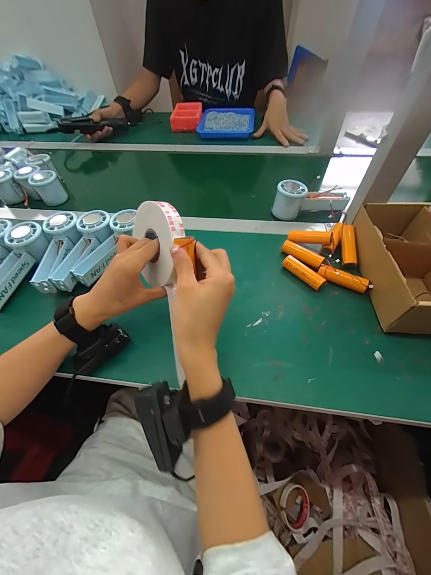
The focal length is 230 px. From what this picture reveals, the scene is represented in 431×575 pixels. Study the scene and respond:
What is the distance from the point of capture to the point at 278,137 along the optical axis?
677 mm

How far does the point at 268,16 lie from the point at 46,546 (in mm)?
1150

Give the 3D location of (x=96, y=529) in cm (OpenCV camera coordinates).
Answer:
(-9.5, 19.3, 18.4)

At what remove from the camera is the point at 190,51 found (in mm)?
807

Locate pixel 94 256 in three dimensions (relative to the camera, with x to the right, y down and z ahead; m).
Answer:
(-0.200, -0.052, 0.378)

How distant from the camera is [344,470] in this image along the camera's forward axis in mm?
589

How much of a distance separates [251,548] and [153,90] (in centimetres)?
123.6

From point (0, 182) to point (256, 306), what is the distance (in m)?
0.632

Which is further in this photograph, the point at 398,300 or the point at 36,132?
the point at 36,132

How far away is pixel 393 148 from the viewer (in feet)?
1.044

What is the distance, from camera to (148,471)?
13.36 inches

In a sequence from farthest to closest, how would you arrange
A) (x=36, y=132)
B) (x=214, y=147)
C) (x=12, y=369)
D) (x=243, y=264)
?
(x=36, y=132) → (x=214, y=147) → (x=243, y=264) → (x=12, y=369)

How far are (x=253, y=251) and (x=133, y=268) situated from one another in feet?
0.763

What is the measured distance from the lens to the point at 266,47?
0.747 metres

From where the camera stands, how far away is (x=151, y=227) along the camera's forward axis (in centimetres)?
29.3

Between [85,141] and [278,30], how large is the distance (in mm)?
696

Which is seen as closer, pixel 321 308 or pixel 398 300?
pixel 398 300

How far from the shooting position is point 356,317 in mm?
335

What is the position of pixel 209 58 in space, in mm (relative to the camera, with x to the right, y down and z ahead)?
(-19, -788, 790)

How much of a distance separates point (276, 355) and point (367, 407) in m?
0.114

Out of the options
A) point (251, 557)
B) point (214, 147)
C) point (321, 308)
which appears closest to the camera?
point (251, 557)

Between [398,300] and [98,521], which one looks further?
[398,300]

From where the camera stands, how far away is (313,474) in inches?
23.21
